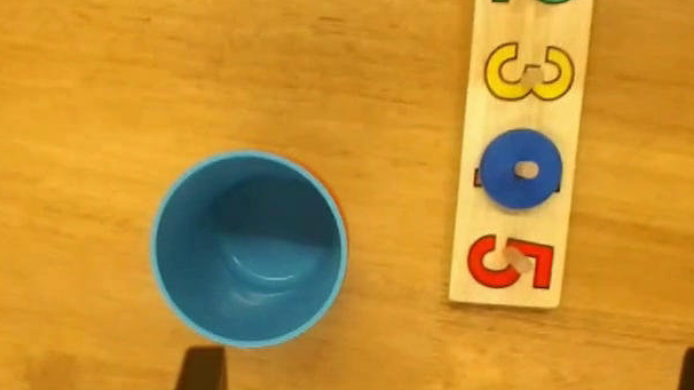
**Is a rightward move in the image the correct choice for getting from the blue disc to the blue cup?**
no

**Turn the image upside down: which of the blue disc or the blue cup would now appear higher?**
the blue cup

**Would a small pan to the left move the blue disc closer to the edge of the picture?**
yes

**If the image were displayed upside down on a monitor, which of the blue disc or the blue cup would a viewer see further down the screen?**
the blue disc

